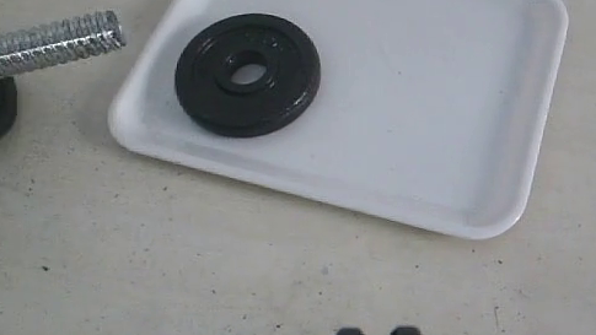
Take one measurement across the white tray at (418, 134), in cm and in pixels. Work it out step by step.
Actual size ≈ 26.2 cm
Opposite edges: (155, 30), (545, 122)
Apparent size = √((545 - 155)² + (122 - 30)²) = 401 px
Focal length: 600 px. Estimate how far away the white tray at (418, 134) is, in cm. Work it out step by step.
Depth = focal length · actual size / apparent size = 600 · 26.2 / 401 = 39.2 cm
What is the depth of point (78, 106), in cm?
39.1
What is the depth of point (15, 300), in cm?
33.5
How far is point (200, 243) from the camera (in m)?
0.344
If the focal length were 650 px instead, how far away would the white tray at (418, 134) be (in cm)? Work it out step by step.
Depth = focal length · actual size / apparent size = 650 · 26.2 / 401 = 42.5 cm
